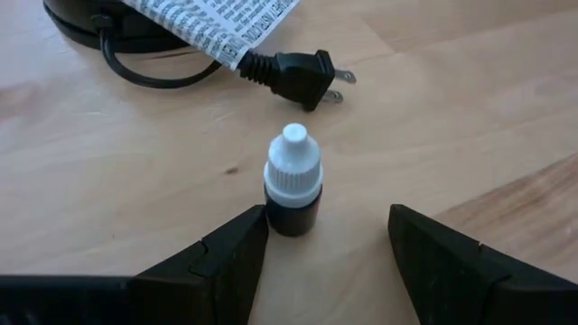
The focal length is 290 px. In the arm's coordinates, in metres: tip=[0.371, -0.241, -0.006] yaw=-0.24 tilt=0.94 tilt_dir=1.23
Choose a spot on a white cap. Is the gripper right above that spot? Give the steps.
White cap: pixel (293, 170)
Going straight down, the gripper lands at: (317, 218)
Offset right in the picture ≈ -0.014 m
Offset up in the picture ≈ -0.002 m
Picture right, in the arm's axes = (cos(yaw), sin(yaw)) = (cos(-0.24), sin(-0.24)) = (0.971, -0.238)
Picture up, in the arm's axes = (-sin(yaw), cos(yaw)) = (0.238, 0.971)
Move = offset right × picture right + offset up × picture up = -0.014 × (0.971, -0.238) + (-0.002) × (0.238, 0.971) = (-0.014, 0.001) m
Target = tip + move = (0.371, -0.241) + (-0.014, 0.001) = (0.357, -0.240) m
Distance to move = √((-0.014)² + 0.001²) = 0.014 m
Lined up (within 0.02 m)? 0.014 < 0.02, so yes
